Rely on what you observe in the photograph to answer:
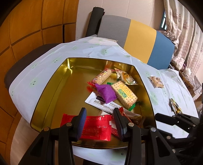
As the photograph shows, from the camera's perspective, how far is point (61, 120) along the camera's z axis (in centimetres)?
15.5

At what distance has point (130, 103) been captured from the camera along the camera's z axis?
0.203 m

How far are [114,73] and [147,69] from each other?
10.02 inches

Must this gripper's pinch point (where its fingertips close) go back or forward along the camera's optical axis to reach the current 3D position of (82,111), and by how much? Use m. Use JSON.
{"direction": "back", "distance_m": 0.027}

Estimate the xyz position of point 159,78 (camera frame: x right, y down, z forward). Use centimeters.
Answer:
(32.3, -5.4, 32.8)

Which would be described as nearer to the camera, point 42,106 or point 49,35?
point 42,106

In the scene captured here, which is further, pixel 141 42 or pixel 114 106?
pixel 141 42

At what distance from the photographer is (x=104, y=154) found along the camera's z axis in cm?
12.8

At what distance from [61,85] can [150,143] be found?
0.269m

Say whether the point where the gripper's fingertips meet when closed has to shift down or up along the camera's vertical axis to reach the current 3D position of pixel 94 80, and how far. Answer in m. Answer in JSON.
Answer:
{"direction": "up", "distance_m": 0.060}

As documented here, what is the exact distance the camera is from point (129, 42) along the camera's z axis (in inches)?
31.76

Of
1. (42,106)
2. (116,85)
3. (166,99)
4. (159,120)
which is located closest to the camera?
(159,120)

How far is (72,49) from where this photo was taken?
0.431m

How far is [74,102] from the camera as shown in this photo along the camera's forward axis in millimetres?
208

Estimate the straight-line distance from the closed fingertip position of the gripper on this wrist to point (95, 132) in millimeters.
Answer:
54

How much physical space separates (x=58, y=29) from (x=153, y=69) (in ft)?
3.737

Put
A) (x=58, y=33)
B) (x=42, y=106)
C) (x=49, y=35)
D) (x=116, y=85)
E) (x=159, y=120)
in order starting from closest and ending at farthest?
(x=159, y=120) < (x=42, y=106) < (x=116, y=85) < (x=49, y=35) < (x=58, y=33)

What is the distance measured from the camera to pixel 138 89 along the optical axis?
243 mm

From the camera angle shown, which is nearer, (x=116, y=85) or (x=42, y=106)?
(x=42, y=106)

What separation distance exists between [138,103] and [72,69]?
0.915 feet

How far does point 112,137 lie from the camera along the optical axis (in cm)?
15.5

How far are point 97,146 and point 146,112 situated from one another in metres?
0.154

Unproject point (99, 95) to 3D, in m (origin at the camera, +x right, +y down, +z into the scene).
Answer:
(-0.002, 0.019, 0.226)

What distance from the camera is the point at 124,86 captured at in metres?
0.238

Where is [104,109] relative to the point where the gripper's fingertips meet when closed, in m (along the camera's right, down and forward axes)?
(0.013, 0.016, 0.060)

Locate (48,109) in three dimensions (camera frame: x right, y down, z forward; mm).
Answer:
(-143, 58, 174)

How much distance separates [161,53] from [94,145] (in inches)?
47.49
